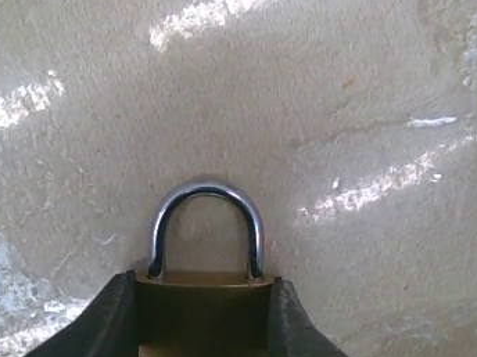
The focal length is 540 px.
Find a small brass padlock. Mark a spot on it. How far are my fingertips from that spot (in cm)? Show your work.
Where the fingertips would meet: pixel (205, 290), depth ≈ 14.8 cm
Small brass padlock: pixel (203, 320), depth ≈ 13.9 cm
Forward = object depth - fingertip depth = 13.9 - 14.8 = -0.9 cm
Right of the fingertips ≈ 0.0 cm
Down from the fingertips ≈ 0.6 cm
Straight-line distance = √(forward² + right² + down²) = √((-0.9)² + 0.0² + 0.6²) = 1.1 cm
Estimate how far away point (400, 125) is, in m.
0.143
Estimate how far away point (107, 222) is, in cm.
14.7
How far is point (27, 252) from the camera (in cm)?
14.9
